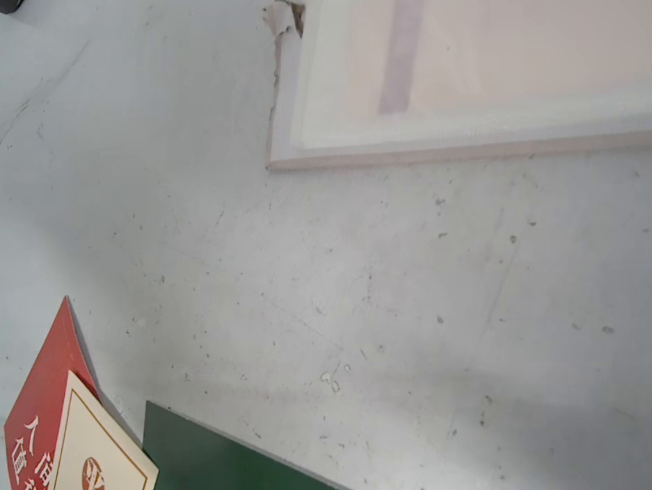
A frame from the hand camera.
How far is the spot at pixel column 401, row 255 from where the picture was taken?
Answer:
15.3 cm
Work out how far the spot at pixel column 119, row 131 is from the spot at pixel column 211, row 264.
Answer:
11.9 cm
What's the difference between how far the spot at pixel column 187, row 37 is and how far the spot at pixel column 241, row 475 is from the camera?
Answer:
6.5 cm
